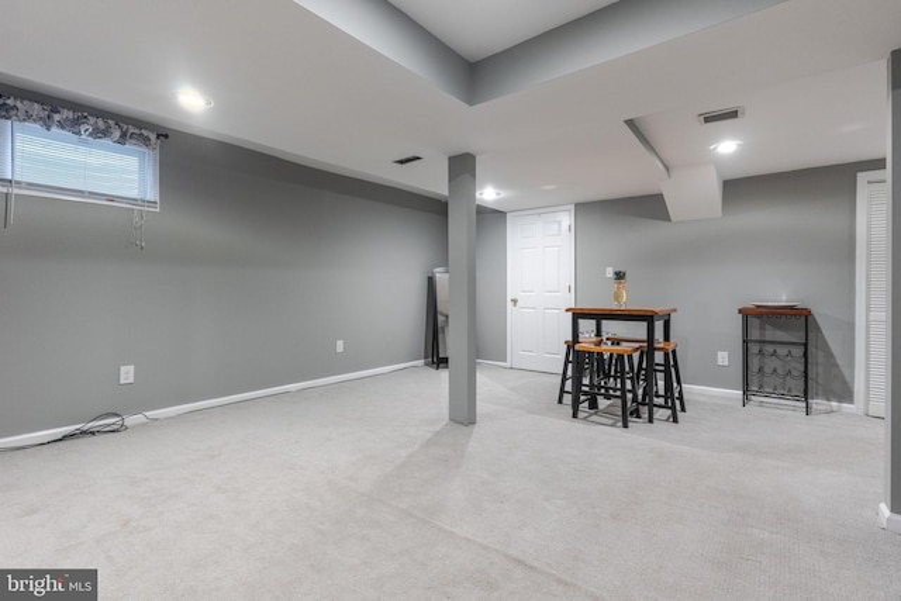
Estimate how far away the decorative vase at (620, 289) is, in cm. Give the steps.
Edges: (620, 270), (620, 307)
Physical size ≈ 31.9 cm
Size in the image = 307 − 270 = 37 px
Focal length ≈ 420 px
Distance = focal length × physical size ÷ size in the image = 420 × 31.9 ÷ 37 = 362.1 cm
